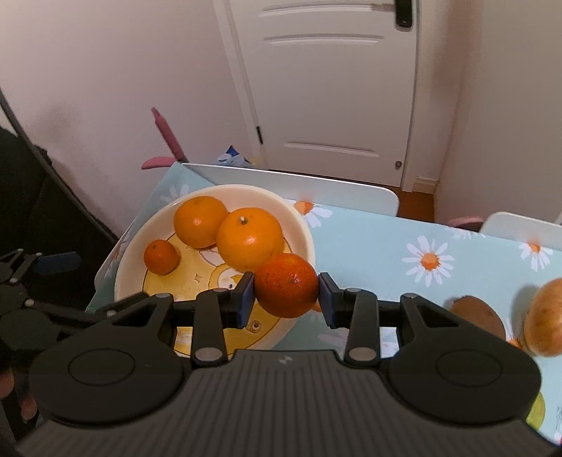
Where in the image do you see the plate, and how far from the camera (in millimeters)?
(302, 228), 233 millimeters

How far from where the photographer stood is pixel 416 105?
91.9cm

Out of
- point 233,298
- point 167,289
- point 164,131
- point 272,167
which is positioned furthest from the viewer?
point 272,167

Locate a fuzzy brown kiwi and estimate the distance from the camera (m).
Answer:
(477,314), 0.154 m

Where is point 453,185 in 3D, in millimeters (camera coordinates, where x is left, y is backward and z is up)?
(-677, -890, 137)

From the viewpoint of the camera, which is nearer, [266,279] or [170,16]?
[266,279]

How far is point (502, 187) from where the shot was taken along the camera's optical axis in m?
0.456

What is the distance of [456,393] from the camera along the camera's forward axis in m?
0.037

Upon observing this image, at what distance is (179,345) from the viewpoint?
184mm

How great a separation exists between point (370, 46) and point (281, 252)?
95.5cm

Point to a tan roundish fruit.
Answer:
(544, 316)

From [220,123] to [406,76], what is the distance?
0.831m

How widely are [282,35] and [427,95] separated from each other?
0.641m

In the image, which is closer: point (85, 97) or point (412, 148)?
point (85, 97)

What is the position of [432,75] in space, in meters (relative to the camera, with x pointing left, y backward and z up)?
(-0.572, -0.788, 0.558)

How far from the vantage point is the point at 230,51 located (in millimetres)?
993

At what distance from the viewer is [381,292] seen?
0.713 feet

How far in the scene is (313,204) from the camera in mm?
290

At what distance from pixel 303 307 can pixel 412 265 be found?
15.1 cm

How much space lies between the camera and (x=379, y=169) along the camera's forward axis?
1254mm
